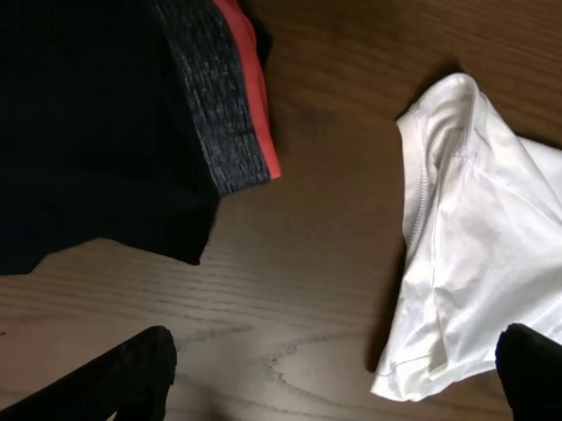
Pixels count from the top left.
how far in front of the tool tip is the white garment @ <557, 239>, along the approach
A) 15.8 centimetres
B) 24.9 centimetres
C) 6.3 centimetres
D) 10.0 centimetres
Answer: B
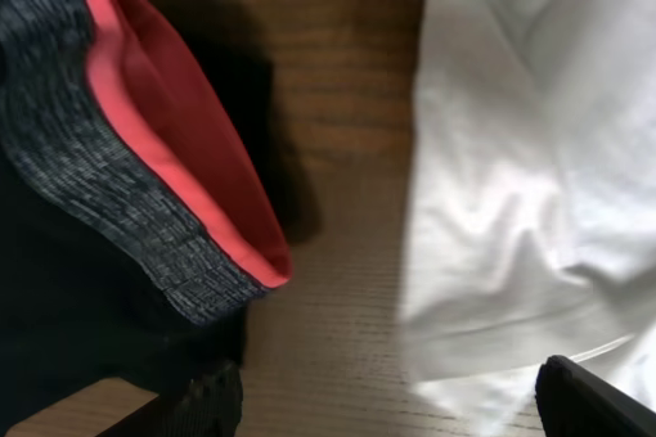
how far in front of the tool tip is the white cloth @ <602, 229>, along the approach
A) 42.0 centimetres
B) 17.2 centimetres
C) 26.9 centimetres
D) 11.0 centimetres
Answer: D
